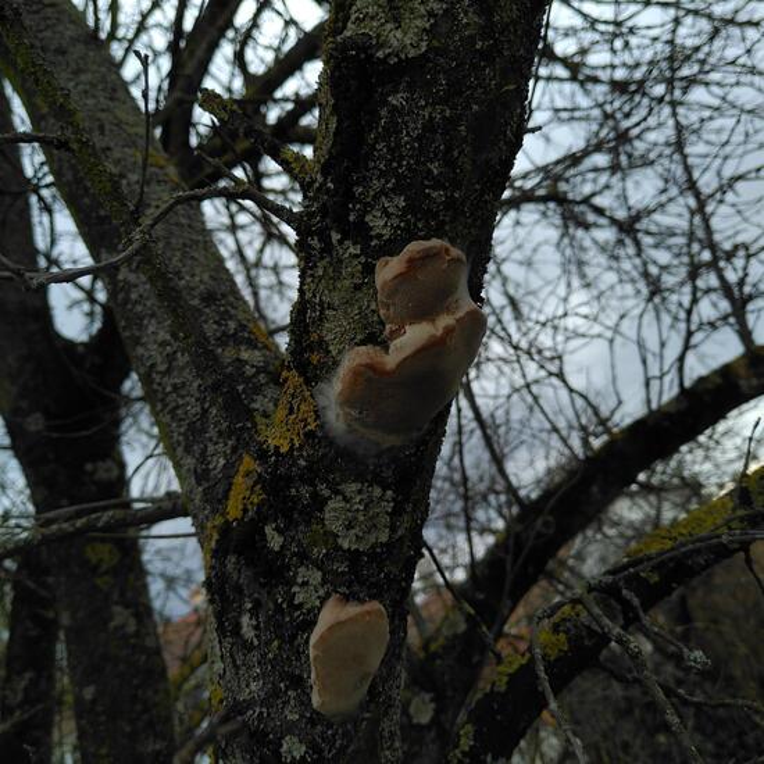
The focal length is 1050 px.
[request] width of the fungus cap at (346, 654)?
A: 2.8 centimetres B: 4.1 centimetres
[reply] B
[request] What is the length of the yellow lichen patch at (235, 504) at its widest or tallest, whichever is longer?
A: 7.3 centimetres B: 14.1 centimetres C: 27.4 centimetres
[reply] A
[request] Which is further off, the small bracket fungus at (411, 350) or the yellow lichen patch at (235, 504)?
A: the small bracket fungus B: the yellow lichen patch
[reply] B
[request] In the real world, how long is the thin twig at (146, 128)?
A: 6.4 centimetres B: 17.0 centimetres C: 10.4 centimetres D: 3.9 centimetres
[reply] C
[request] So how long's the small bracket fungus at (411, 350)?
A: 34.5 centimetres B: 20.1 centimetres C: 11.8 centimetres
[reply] C
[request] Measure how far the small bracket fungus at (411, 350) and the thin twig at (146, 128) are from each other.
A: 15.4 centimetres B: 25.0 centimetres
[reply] B
